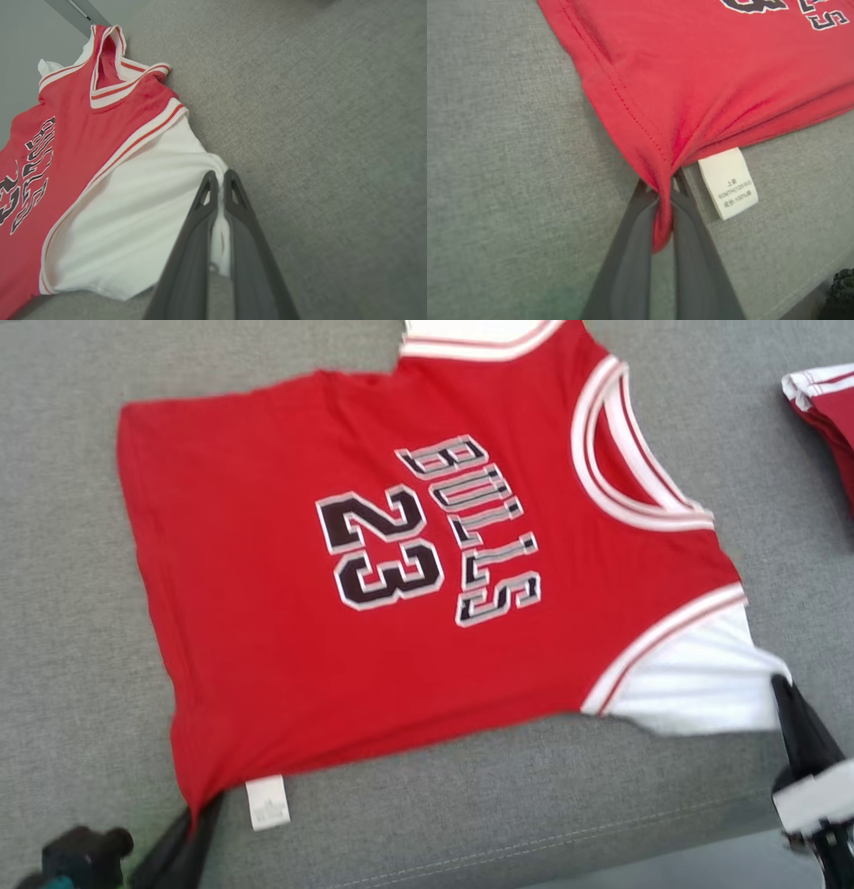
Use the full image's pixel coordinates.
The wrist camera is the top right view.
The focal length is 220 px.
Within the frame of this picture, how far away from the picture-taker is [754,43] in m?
0.142

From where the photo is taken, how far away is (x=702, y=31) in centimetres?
14.0

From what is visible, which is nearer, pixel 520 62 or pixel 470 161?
pixel 470 161

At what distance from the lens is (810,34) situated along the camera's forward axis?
15.8cm

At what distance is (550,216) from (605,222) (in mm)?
23

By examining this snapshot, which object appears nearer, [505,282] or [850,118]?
[505,282]

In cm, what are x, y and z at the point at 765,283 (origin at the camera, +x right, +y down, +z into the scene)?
(6.3, 6.3, 10.8)

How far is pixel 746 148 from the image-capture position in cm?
12.5

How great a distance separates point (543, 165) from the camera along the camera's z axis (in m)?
0.100

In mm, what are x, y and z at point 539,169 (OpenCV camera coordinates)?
(-44, 4, 99)

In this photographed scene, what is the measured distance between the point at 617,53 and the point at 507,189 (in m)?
0.088

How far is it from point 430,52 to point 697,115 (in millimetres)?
138

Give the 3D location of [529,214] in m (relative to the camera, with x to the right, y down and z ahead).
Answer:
(-0.045, 0.023, 0.093)

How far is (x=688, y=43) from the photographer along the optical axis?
13.4 cm

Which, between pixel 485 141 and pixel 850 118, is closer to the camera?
pixel 485 141

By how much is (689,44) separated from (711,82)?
3.0cm

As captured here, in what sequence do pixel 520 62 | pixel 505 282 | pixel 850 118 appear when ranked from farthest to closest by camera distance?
pixel 850 118 > pixel 520 62 > pixel 505 282

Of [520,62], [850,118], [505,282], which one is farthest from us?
[850,118]

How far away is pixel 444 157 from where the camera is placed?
9.3 cm

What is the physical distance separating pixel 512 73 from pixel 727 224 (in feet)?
0.435

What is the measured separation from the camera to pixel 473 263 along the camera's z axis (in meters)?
0.084

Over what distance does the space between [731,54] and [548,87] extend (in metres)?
0.113

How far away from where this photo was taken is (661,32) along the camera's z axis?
0.439 ft
